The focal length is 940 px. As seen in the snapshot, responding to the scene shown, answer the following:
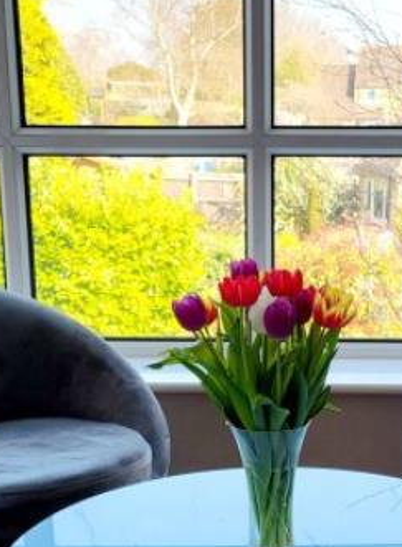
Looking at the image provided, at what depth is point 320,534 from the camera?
1599mm

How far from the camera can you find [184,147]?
290 centimetres

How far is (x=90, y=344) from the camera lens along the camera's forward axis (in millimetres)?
2456

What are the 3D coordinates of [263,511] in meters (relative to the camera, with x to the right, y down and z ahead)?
(0.10, 0.38, 1.47)

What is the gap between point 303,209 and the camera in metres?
2.91

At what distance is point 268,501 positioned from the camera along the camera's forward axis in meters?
1.46

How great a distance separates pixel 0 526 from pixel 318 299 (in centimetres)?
94

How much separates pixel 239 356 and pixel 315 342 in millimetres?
119

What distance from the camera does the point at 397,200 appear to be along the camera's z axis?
113 inches

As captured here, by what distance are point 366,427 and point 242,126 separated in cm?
99

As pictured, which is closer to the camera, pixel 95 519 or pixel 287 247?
pixel 95 519

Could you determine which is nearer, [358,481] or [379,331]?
[358,481]

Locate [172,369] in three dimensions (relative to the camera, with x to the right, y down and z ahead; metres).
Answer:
(-0.09, 0.30, 2.89)

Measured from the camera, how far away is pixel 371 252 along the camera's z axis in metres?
2.90

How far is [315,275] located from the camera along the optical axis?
9.61 feet

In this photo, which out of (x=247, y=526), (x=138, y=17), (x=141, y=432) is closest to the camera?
(x=247, y=526)

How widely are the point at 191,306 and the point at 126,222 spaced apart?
1582 millimetres

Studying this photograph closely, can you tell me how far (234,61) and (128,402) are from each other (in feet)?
3.68

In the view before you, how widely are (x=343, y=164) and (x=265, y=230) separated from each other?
31 centimetres

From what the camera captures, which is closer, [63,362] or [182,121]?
[63,362]

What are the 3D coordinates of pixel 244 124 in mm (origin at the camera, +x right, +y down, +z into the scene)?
(135, -448, 2912)

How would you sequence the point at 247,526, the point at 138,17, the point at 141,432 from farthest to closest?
the point at 138,17 → the point at 141,432 → the point at 247,526

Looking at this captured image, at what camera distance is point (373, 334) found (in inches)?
116
